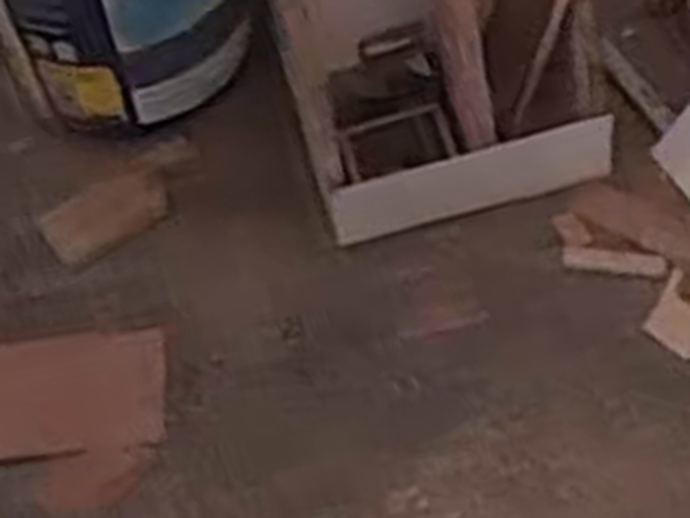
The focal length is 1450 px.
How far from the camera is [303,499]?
1288 millimetres

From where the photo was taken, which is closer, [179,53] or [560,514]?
[560,514]

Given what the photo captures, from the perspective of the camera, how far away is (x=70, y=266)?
1444mm

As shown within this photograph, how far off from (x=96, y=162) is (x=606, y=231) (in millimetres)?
520

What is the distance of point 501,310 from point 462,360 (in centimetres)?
6.3

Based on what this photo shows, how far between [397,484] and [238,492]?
139 mm

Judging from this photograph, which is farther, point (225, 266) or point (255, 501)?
point (225, 266)

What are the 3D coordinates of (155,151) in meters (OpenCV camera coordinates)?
(-0.194, -0.111, 1.508)

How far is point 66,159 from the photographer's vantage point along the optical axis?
4.927 ft

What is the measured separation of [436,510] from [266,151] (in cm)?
44.0

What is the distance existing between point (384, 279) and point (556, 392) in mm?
204

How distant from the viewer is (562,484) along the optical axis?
127.9 centimetres

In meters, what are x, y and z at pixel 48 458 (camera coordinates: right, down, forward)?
(-0.264, 0.177, 1.336)

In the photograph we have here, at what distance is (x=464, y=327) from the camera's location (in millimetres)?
1373

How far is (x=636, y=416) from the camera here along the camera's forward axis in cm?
131.0

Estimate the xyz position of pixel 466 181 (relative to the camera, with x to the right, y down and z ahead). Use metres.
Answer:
(0.118, -0.075, 1.407)

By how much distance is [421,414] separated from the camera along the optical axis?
4.374ft

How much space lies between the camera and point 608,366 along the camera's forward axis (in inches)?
52.80

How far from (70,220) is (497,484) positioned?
1.649ft

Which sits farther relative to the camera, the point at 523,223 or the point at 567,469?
the point at 523,223

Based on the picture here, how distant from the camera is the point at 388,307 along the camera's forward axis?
1.396 m
